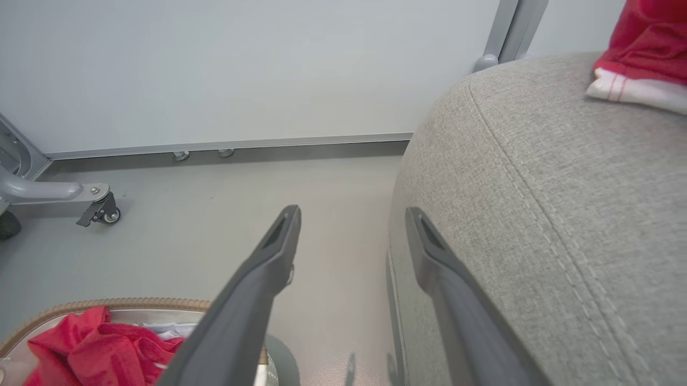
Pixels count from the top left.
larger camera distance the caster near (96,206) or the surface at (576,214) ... The caster near (96,206).
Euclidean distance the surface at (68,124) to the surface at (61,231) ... 23 centimeters.
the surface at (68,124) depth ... 52 centimeters.
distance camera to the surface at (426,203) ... 20 centimeters.
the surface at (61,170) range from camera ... 65 centimeters.
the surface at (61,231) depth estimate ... 53 centimeters.
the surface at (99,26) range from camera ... 39 centimeters.
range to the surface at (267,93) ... 49 centimeters.
